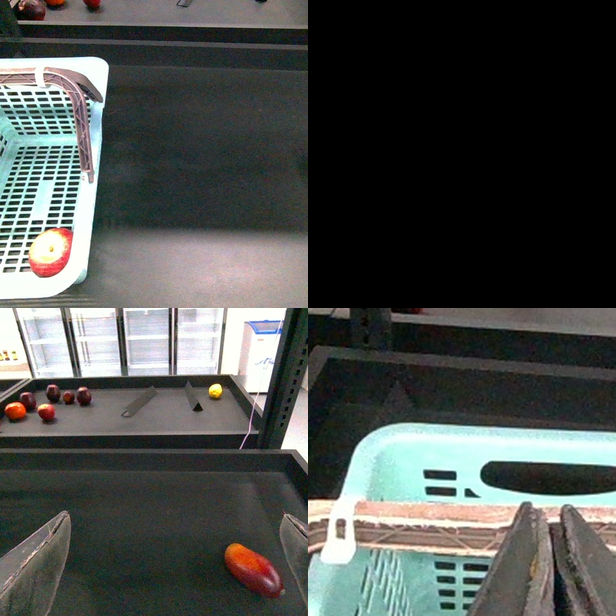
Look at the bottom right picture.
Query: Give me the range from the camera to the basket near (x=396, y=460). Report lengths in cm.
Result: 46.6
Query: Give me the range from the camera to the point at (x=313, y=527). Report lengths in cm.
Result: 24.6
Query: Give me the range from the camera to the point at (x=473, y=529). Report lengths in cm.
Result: 23.9
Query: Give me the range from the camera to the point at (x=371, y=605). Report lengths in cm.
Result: 41.5
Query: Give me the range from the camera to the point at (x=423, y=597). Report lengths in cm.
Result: 54.2
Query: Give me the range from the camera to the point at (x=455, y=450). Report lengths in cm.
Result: 46.3
